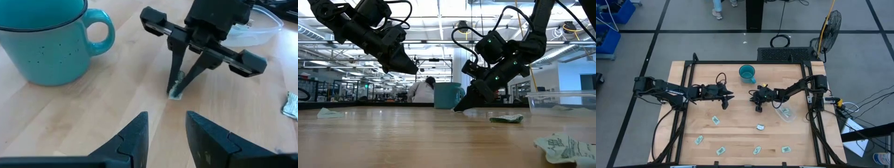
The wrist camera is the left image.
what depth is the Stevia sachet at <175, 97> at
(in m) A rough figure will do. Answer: 0.26 m
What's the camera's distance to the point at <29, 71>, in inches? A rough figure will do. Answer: 8 in
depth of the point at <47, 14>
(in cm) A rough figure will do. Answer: 24 cm
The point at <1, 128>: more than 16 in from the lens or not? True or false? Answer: False
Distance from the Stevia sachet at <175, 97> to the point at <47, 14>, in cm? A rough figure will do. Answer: 22 cm
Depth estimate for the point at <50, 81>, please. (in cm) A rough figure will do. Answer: 23 cm
